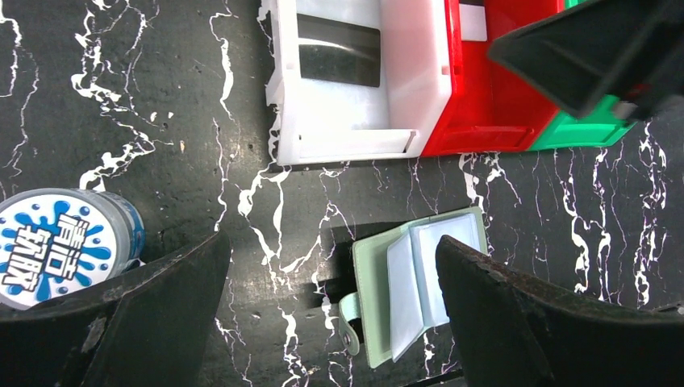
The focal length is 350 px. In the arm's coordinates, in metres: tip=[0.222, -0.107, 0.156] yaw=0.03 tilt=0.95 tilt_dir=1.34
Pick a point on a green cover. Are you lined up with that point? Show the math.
Green cover: at (366, 301)
Where the gripper would land if it went straight down: (272, 222)
Gap right in the image ≈ 0.066 m
Gap up in the image ≈ -0.061 m
Image right, in the arm's axes = (cos(yaw), sin(yaw)) = (cos(0.03), sin(0.03)) = (1.000, 0.030)
Image up, in the arm's axes = (-sin(yaw), cos(yaw)) = (-0.030, 1.000)
Move = gap right × image right + gap up × image up = 0.066 × (1.000, 0.030) + (-0.061) × (-0.030, 1.000) = (0.068, -0.059) m
Goal = tip + move = (0.222, -0.107) + (0.068, -0.059) = (0.290, -0.166) m
Distance to move = √(0.068² + (-0.059)²) = 0.090 m
Lined up (within 0.02 m)? 0.090 ≥ 0.02, so no
